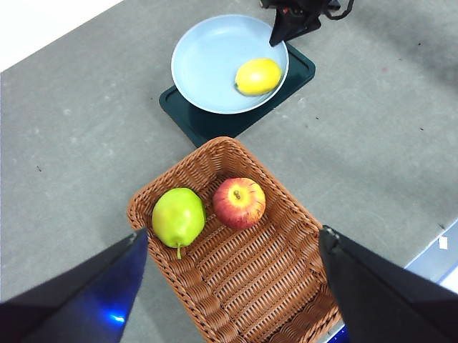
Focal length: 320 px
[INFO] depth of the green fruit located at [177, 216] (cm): 43.4
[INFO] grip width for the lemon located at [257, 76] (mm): 80
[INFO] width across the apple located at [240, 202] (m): 0.072
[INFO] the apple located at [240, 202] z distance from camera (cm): 43.7
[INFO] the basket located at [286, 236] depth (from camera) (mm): 475
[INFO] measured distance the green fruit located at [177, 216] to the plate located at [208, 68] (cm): 31.9
